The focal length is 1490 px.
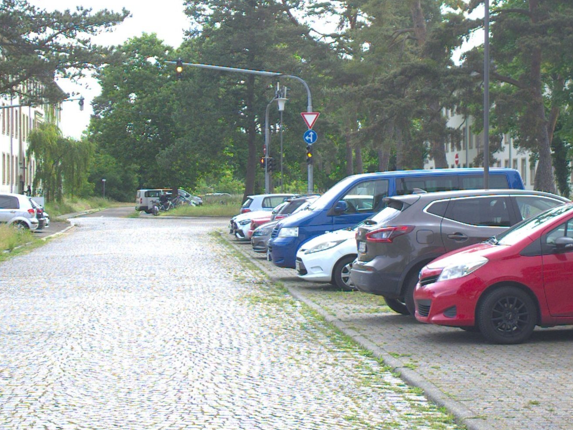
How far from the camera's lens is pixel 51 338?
1538 cm

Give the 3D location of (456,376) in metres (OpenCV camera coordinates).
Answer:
(1.45, 1.37, 12.75)

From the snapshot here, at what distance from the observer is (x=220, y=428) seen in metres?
9.45

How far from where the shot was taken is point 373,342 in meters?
15.8

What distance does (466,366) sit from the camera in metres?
13.6

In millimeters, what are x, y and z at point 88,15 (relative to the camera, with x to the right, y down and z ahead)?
(-9236, -9251, 69122)

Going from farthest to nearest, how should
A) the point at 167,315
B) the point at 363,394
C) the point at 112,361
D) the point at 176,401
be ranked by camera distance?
the point at 167,315 → the point at 112,361 → the point at 363,394 → the point at 176,401

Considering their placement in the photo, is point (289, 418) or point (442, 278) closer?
point (289, 418)

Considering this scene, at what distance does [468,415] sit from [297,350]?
4125 millimetres

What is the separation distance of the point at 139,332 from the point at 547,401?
5785mm

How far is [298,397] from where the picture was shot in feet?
36.6

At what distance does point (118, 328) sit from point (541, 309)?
459 centimetres

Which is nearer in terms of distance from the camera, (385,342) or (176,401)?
(176,401)

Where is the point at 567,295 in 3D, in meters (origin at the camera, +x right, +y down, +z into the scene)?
(2.83, 0.81, 15.10)

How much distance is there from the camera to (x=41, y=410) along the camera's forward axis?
10371 mm

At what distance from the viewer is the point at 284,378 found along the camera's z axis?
12303 mm

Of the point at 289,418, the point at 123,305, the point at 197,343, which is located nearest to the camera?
the point at 289,418

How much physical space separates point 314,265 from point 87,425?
15148mm

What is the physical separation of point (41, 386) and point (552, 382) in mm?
4186

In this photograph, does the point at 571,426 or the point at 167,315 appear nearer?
the point at 571,426

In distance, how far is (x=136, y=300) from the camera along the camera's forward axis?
20.5m

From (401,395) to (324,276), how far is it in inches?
493

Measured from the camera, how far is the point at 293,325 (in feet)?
57.8
